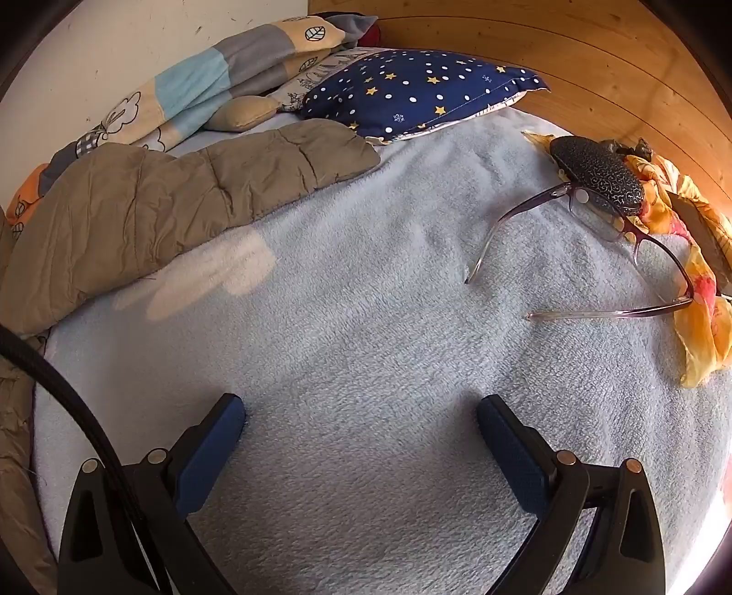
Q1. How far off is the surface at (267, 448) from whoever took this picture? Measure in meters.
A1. 0.088

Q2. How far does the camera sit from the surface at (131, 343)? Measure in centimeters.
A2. 11.3

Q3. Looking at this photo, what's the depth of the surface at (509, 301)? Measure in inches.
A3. 5.1

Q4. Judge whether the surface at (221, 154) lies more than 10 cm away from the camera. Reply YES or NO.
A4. YES

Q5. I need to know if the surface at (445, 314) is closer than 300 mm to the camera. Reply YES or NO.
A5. YES

